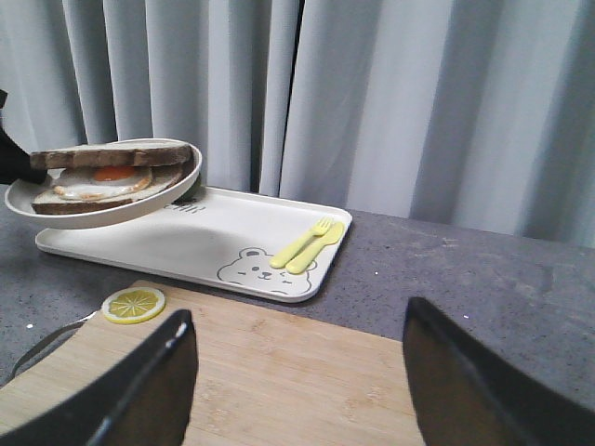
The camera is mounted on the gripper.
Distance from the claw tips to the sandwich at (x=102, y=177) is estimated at 15.6 inches.
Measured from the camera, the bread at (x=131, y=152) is 17.5 inches away.
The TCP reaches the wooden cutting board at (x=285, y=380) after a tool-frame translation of 0.5 inches to the left, 7.5 inches down and 8.1 inches forward.
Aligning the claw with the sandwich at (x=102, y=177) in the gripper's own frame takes 7.7 inches to the left and 2.2 inches down.
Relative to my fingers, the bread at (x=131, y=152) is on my left.
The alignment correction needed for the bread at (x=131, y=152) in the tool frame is 6.4 inches to the left and 1.2 inches down.
